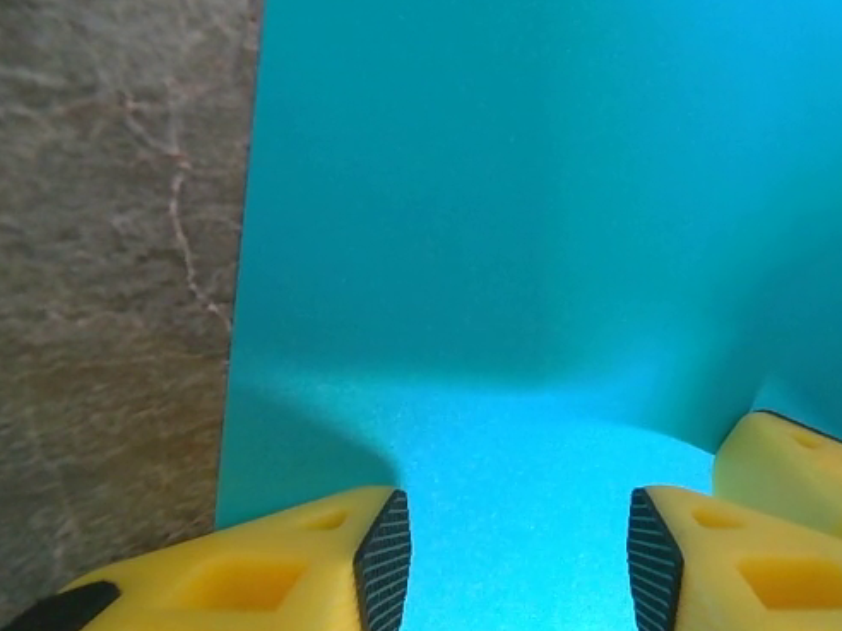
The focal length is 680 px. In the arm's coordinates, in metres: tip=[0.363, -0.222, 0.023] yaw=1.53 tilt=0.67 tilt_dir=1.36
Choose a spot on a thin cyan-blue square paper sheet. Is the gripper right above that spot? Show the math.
Thin cyan-blue square paper sheet: at (632, 156)
Spot straight below the gripper: (477, 471)
Error right in the image ≈ 0.028 m
Error up in the image ≈ 0.043 m
Image right, in the arm's axes = (cos(yaw), sin(yaw)) = (cos(1.53), sin(1.53)) = (0.041, 0.999)
Image up, in the arm's axes = (-sin(yaw), cos(yaw)) = (-0.999, 0.041)
Move = error right · image right + error up · image up = 0.028 · (0.041, 0.999) + 0.043 · (-0.999, 0.041) = (-0.042, 0.030) m
Goal = tip + move = (0.363, -0.222) + (-0.042, 0.030) = (0.321, -0.192) m
Distance to move = √((-0.042)² + 0.030²) = 0.052 m
Lined up (within 0.02 m)? 0.052 ≥ 0.02, so no
